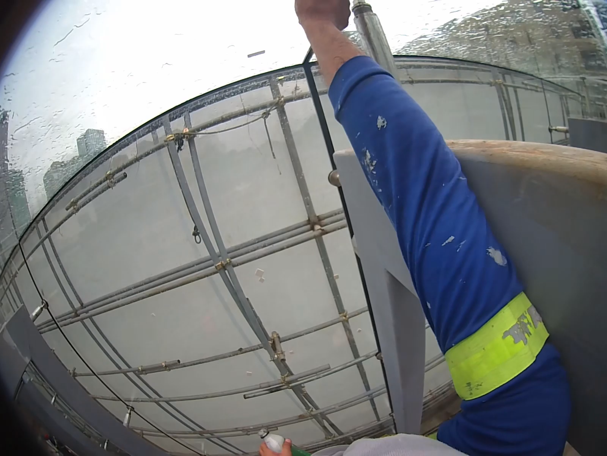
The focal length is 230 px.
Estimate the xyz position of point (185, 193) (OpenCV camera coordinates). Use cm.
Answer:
(-81.4, -23.5, 145.4)

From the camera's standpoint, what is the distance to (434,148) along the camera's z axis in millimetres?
160

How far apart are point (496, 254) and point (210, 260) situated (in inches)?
64.57

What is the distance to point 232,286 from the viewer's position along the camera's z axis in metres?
1.572

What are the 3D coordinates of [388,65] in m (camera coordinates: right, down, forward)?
(0.129, -0.263, 0.292)

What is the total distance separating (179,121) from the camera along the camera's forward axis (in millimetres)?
1323

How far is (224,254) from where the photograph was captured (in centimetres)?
155.7

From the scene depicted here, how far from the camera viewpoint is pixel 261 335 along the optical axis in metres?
1.738

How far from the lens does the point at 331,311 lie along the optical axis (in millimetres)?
2079

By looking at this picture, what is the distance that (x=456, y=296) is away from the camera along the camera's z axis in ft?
0.431

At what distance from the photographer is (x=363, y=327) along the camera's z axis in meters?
1.987

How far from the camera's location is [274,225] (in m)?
1.724

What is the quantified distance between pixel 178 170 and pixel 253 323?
4.040 ft

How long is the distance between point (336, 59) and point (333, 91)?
3.8cm

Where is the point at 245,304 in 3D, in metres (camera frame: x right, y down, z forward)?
(-0.431, 0.549, 1.608)

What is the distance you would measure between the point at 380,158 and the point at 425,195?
0.179 feet
